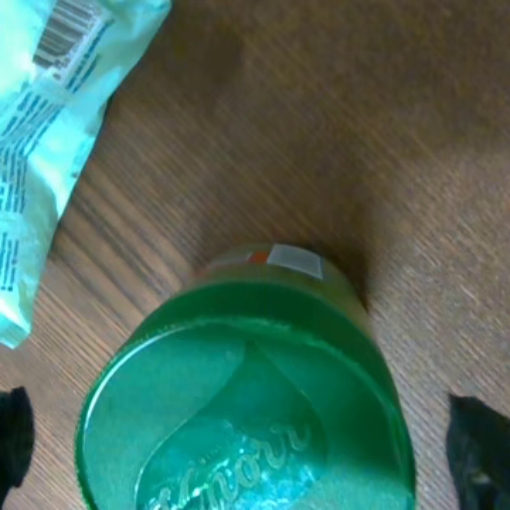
the green-lidded jar at (242,412) vert. offset from the gripper's centerline, wrist cam: 0.7 cm up
